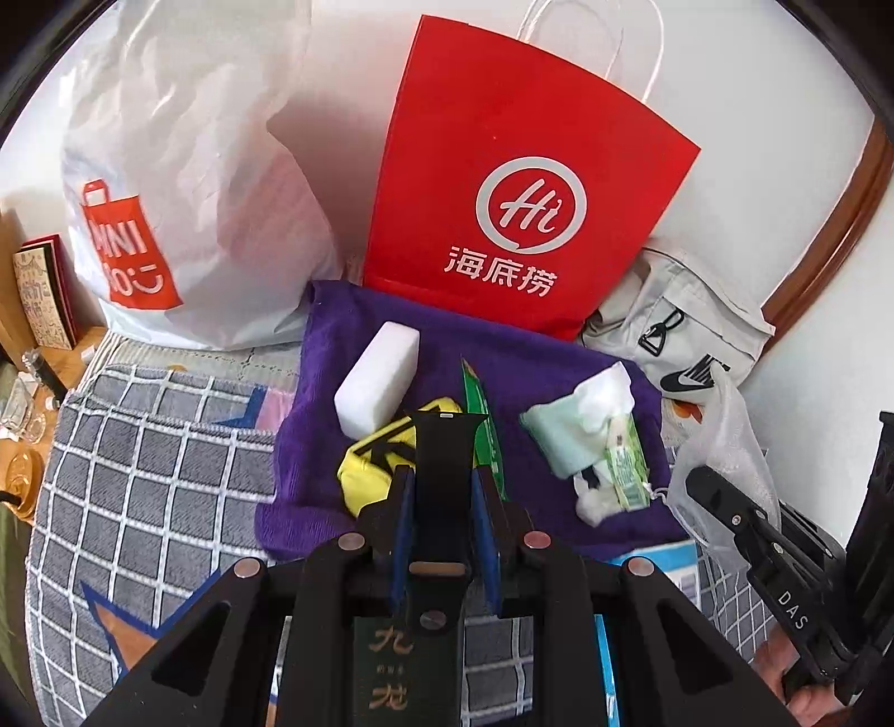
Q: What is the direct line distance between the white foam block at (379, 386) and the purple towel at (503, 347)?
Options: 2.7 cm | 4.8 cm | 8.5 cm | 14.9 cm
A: 14.9 cm
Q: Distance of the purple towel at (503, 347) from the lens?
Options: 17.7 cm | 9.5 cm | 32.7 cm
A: 32.7 cm
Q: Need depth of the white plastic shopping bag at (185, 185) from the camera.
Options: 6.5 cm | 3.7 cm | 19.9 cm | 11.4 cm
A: 11.4 cm
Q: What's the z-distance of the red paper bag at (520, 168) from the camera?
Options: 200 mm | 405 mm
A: 200 mm
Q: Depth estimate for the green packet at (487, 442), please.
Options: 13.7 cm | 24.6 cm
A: 24.6 cm
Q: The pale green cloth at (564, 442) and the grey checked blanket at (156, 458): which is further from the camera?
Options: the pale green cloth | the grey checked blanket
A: the pale green cloth
